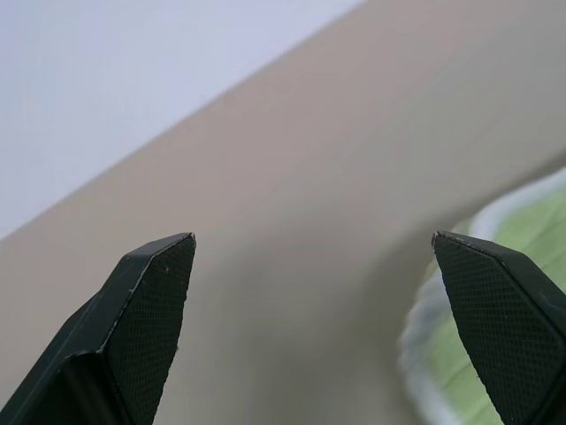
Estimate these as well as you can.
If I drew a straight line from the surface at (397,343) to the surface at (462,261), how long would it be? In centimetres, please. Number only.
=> 7.0
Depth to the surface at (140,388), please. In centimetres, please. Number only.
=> 6.6
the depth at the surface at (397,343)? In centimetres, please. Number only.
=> 14.4
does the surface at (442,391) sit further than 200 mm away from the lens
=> No.
